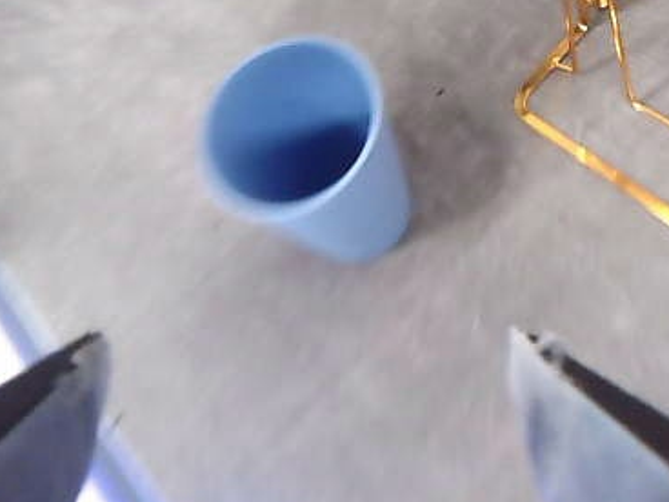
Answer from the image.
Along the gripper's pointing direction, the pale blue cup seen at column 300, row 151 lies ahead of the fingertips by 286 millimetres.
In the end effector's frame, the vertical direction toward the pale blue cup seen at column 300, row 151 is down.
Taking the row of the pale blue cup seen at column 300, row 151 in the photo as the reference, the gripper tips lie below it.
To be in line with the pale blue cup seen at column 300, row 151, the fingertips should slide 12 millimetres left.
